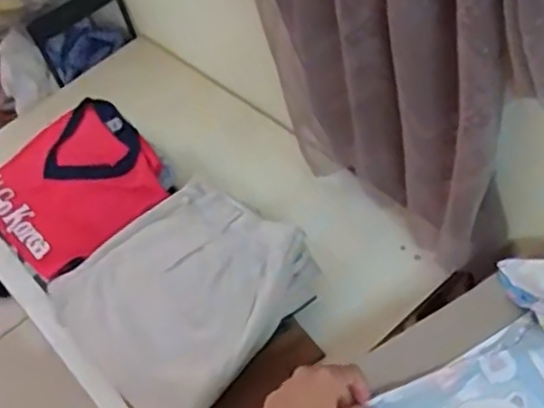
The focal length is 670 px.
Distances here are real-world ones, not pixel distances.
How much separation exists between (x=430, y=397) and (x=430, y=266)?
29.9cm

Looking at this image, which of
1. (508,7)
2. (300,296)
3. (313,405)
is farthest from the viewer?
(300,296)

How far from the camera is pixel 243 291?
83.6cm

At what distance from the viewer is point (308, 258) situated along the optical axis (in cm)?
88.1

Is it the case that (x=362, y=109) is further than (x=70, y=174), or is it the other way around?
(x=70, y=174)

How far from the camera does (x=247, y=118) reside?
131.3cm

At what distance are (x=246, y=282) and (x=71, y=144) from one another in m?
0.401

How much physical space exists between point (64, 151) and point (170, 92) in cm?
33.6

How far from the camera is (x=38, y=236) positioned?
96.6 centimetres

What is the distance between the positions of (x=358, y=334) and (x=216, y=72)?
81.2cm

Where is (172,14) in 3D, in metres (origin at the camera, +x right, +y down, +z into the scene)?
(-0.200, -0.380, 1.368)

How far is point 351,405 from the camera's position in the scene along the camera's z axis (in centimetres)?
63.7

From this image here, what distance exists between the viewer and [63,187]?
1.014 meters

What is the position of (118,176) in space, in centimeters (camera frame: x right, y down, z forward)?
(-22.7, -4.0, 99.3)

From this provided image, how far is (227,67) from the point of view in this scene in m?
1.500

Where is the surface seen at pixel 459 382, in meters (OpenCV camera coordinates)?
(0.185, 0.176, 0.658)

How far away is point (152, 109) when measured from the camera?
1289mm

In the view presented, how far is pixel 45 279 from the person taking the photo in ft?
3.174

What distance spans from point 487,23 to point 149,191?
559 mm

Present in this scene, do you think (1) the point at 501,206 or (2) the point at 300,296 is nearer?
(1) the point at 501,206

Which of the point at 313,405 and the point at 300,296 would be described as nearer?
the point at 313,405

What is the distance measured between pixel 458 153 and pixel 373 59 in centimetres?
14.5

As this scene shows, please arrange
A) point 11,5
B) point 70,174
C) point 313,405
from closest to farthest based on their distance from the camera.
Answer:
point 313,405 → point 70,174 → point 11,5
